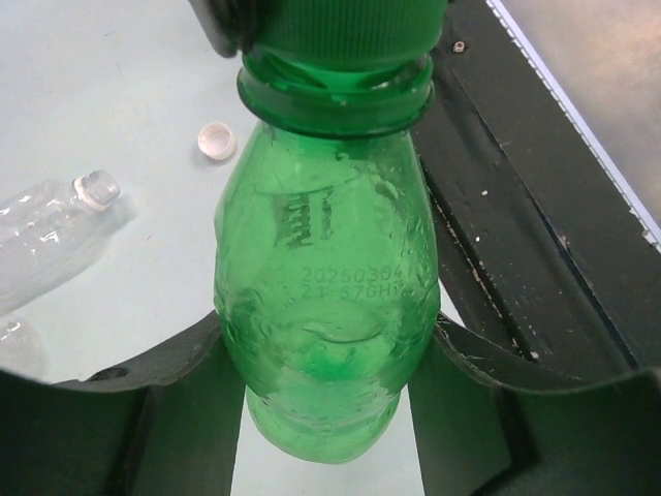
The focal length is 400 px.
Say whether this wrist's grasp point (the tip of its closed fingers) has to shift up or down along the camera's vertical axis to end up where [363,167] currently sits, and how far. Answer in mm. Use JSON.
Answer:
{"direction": "up", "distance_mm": 33}

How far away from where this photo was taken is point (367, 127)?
71mm

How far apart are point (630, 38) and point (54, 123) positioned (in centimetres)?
52.3

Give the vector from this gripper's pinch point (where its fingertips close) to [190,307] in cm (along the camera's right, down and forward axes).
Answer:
(-12.1, 3.1, 19.6)

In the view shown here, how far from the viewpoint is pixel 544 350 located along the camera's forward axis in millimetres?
298

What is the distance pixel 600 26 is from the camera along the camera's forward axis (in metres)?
0.329

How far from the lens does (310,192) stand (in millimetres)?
77

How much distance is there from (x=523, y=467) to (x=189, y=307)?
32.3 cm

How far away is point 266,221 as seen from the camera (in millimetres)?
82

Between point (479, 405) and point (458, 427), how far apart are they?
0.050ft

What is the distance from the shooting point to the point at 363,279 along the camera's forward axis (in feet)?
0.268

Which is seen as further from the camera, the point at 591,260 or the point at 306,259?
the point at 591,260

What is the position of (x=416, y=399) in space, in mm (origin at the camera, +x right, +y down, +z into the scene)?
(25, 45, 123)

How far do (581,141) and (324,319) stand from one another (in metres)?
0.321

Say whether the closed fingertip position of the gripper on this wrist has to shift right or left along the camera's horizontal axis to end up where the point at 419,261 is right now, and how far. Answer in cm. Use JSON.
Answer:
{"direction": "right", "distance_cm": 2.1}

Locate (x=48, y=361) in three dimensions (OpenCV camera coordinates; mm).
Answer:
(-255, 98, 356)

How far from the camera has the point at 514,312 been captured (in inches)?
12.04

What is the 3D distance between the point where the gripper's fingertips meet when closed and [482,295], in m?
0.204

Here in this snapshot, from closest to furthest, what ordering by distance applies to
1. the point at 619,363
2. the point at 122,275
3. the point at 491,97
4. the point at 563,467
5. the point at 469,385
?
the point at 563,467 < the point at 469,385 < the point at 619,363 < the point at 491,97 < the point at 122,275

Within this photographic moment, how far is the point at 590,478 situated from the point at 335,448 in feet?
0.317

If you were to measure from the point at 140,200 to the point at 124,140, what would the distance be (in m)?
0.065

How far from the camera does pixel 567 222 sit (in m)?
0.307

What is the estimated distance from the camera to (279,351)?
9.0 centimetres

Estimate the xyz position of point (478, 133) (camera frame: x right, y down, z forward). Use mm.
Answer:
(119, -96, 329)

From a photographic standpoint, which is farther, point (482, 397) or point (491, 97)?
point (491, 97)

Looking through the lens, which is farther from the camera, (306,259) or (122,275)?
(122,275)

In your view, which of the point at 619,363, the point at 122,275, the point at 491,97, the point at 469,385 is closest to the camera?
the point at 469,385
